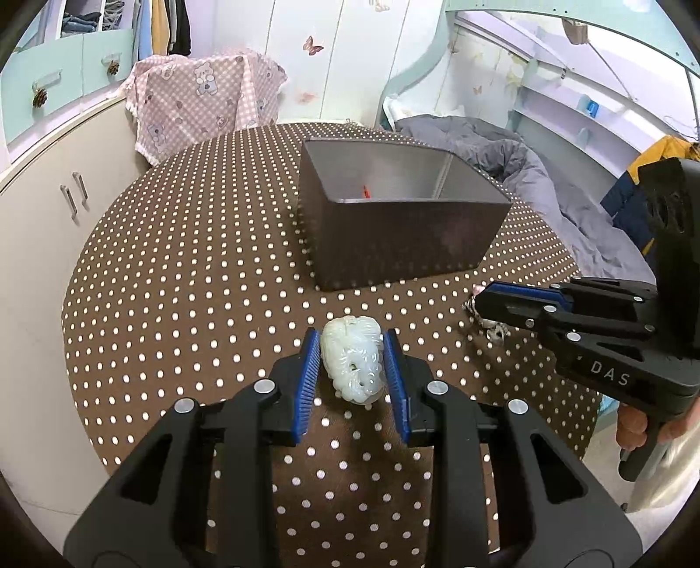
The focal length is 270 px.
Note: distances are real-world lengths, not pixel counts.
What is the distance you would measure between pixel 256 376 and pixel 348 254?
0.276 ft

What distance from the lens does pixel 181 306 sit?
144 mm

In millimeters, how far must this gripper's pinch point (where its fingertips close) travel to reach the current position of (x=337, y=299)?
44

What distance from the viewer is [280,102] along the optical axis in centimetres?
138.3

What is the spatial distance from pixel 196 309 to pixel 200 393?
0.054m

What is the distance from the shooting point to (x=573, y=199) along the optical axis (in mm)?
931

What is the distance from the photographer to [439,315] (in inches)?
6.91

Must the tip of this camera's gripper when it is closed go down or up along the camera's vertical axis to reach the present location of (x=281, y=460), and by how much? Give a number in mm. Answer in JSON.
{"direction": "down", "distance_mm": 52}

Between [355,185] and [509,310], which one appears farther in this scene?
[355,185]

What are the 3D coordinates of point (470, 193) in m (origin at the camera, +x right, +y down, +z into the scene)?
(0.104, -0.067, 0.214)

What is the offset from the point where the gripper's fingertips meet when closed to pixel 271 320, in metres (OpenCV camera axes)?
(-0.046, -0.006, 0.021)

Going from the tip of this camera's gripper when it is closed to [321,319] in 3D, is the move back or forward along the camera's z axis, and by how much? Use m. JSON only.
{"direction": "forward", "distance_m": 0.027}

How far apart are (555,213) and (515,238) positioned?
2.229 ft

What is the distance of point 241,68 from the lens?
0.678m

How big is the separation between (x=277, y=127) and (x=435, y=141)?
1.098 meters

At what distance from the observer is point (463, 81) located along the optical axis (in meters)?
1.444

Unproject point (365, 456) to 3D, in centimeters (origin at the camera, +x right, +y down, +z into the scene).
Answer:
(0.7, 8.8, 10.6)

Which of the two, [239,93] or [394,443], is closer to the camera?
[394,443]

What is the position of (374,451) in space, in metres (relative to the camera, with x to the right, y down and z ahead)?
(0.011, 0.087, 0.108)

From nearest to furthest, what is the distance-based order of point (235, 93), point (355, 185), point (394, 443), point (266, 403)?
point (266, 403)
point (394, 443)
point (355, 185)
point (235, 93)

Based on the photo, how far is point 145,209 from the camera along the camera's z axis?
204 millimetres

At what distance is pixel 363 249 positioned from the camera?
155 mm

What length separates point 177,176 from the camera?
25.0cm

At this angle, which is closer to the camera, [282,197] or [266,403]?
[266,403]

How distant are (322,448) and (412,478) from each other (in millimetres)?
46

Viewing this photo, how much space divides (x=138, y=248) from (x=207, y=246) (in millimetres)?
65

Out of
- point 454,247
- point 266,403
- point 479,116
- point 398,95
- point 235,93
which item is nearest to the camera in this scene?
point 266,403
